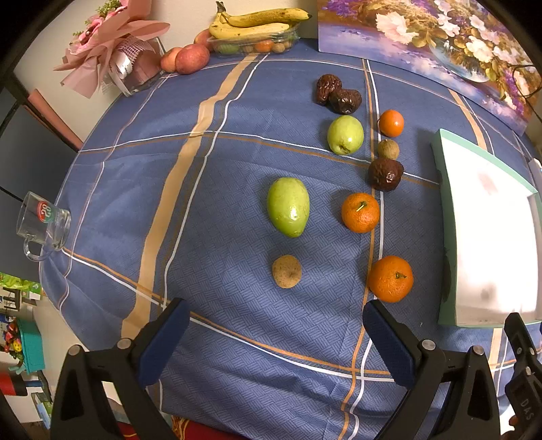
If the tray @ (444,237) were knocked straight sideways toward the farther of the photo's left and right edges, which edge would it head for, left or right?
A. right
B. left
B

Which way should the gripper drift, right or left, to bump into the tray @ (444,237)?
A. right
B. left
A

